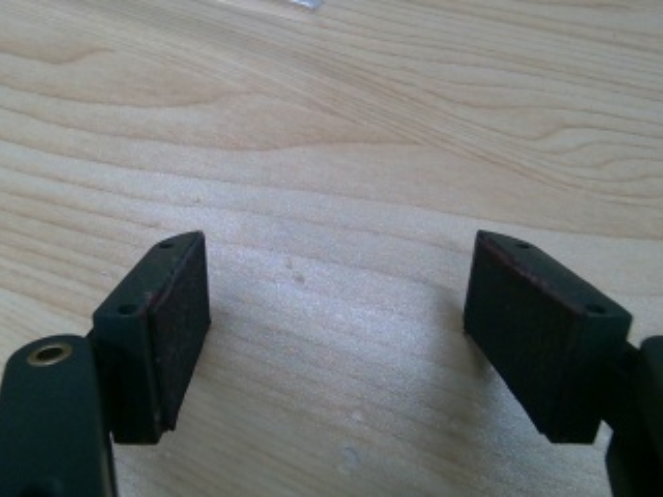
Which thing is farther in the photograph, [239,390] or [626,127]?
[626,127]

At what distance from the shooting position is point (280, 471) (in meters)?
0.094

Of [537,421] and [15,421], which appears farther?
[537,421]

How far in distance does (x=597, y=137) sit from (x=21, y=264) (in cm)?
16.9

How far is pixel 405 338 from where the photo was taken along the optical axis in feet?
0.358

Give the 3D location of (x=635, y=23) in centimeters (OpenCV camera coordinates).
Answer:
(11.0, -8.2, 17.0)

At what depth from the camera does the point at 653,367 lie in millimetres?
63

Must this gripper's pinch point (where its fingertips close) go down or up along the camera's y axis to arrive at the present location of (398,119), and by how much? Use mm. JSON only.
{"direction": "up", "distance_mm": 47}

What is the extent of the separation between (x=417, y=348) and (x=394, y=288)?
1.6cm

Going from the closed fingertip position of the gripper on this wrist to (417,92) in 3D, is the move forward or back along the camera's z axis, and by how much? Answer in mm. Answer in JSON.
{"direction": "forward", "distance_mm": 35}

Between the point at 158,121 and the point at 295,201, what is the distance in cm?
5.2

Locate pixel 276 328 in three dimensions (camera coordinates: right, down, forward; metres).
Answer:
(-0.013, 0.019, 0.108)

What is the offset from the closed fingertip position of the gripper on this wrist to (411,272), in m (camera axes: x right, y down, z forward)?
(0.019, 0.000, 0.005)

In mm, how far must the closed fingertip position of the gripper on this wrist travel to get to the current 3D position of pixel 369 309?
12

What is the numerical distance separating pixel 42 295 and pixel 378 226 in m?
0.088

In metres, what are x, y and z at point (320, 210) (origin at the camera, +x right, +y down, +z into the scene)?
(-0.003, -0.011, 0.124)

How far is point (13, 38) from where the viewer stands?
0.499 ft

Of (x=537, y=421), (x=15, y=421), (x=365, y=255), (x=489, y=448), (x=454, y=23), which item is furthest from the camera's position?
(x=454, y=23)

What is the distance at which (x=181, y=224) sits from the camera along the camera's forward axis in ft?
0.394

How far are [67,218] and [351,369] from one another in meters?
0.086

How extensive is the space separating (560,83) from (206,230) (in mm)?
125

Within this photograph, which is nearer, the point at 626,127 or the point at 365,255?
the point at 365,255

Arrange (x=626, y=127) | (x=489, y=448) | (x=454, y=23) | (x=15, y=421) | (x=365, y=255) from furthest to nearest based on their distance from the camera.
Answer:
(x=454, y=23), (x=626, y=127), (x=365, y=255), (x=489, y=448), (x=15, y=421)

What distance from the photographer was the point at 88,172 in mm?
126

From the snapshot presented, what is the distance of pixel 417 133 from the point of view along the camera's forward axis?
140 mm

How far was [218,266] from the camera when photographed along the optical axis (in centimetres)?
11.5

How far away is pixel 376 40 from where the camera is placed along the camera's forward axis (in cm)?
15.9
